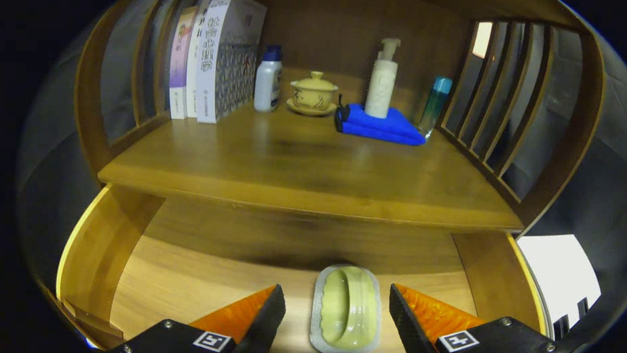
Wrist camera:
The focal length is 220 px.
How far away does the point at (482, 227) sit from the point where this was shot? That's 18 cm.
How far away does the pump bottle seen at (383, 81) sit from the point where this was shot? That's 34 cm.
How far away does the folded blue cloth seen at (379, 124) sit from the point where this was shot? That's 33 cm.
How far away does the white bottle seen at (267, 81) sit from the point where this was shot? That's 32 cm.
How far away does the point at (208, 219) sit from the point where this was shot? That's 29 cm.
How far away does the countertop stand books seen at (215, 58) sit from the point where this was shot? That's 24 cm.
